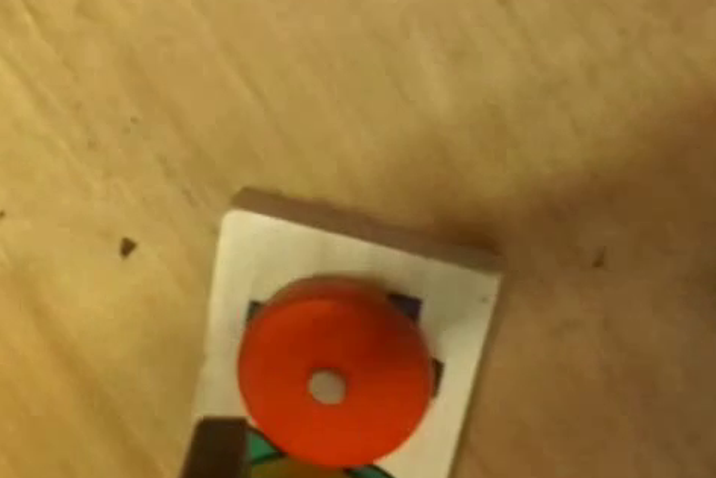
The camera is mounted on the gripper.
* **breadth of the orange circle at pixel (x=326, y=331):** 1.4 in
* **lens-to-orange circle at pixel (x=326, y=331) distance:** 8.1 in
